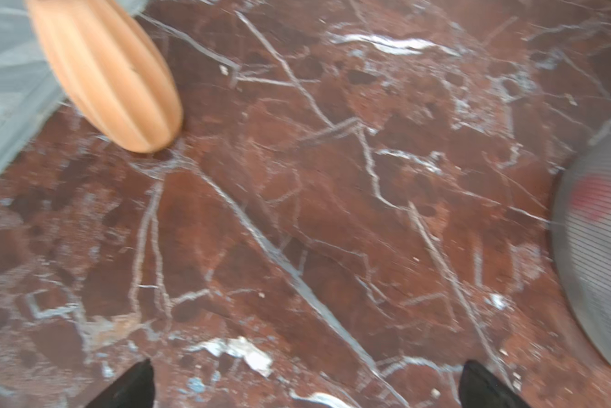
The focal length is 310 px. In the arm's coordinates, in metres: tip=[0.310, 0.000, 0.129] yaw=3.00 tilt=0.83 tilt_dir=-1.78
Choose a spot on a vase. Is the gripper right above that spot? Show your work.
Vase: at (110, 67)
Going straight down, the gripper lands at: (288, 355)
Gap right in the picture ≈ -0.099 m
Gap up in the picture ≈ 0.136 m
Picture right, in the arm's axes = (cos(yaw), sin(yaw)) = (cos(3.00), sin(3.00)) = (-0.990, 0.141)
Picture up, in the arm's axes = (-sin(yaw), cos(yaw)) = (-0.141, -0.990)
Move = gap right * picture right + gap up * picture up = -0.099 * (-0.990, 0.141) + 0.136 * (-0.141, -0.990) = (0.079, -0.149) m
Target = tip + move = (0.310, 0.000) + (0.079, -0.149) = (0.389, -0.149) m
Length of the move = sqrt(0.079^2 + (-0.149)^2) = 0.169 m
Lined up (within 0.02 m)? 0.169 >= 0.02, so no
